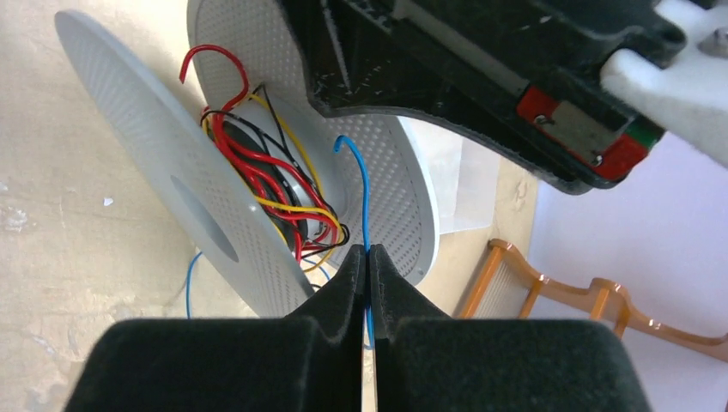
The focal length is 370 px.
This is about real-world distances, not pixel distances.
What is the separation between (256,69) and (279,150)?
45 mm

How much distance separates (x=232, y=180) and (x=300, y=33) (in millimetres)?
55

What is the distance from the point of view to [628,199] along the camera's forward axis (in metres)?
0.56

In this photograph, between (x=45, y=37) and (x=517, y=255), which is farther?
(x=517, y=255)

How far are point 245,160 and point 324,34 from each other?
6.9 cm

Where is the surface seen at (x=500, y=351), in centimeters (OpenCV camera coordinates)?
(1.1, 1.2, 3.2)

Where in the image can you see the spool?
[138, 146]

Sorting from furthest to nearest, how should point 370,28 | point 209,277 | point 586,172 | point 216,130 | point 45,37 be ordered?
1. point 209,277
2. point 45,37
3. point 216,130
4. point 370,28
5. point 586,172

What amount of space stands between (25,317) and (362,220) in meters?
0.22

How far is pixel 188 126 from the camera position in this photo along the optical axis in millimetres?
113

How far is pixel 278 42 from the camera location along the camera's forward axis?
0.16m

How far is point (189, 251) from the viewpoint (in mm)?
285

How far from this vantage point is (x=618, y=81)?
49mm

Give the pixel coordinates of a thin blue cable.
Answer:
(366,194)

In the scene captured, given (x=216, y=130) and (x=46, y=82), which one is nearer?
(x=216, y=130)

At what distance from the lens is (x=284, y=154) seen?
17.2 centimetres

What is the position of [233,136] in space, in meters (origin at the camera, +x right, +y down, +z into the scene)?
(-0.062, -0.034, 0.168)

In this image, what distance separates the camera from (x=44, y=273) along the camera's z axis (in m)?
0.23

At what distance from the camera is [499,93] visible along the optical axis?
2.51 inches
